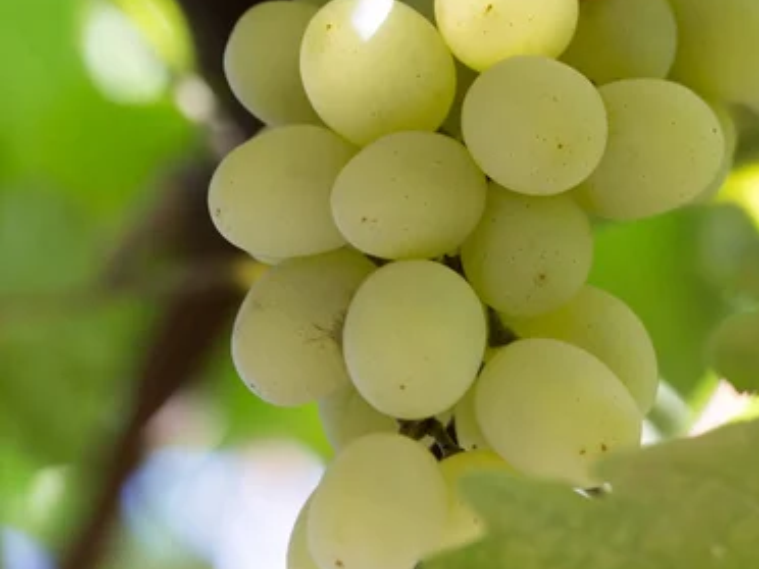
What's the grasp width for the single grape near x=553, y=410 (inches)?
0.8 in
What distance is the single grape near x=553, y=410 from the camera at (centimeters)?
28.3 cm
